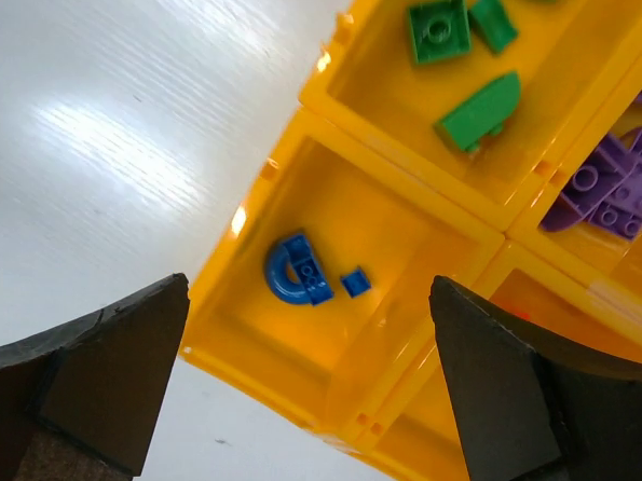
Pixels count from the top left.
[request] How far away from the viewer does the yellow tray at 400,169 sit?
[reply] I'd say 19.9 centimetres.
[request] depth from camera for point 181,270
[reply] Depth: 29.8 centimetres.
[request] How much further from the lens than point 477,470 is point 33,186?
[reply] Something like 18.3 centimetres.
[request] depth of point 466,147
[reply] Around 23.7 centimetres.
[request] Give the depth of point 127,51 relative to the camera.
[reply] Close to 26.5 centimetres.
[request] What's the depth to point 604,333?
[reply] Roughly 25.3 centimetres.
[request] distance from camera to point 633,209?
[reply] The depth is 25.2 centimetres.
